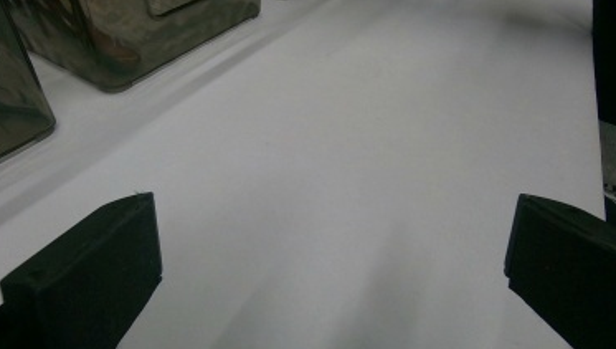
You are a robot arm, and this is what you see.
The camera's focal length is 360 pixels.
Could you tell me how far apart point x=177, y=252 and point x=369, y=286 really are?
7.9 centimeters.
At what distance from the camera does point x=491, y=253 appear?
16.6 centimeters.
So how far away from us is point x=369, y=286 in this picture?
14.6 centimeters.
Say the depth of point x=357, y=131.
21.2 centimeters.
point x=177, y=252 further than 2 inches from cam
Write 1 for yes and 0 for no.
1
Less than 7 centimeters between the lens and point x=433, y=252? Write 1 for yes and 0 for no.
0
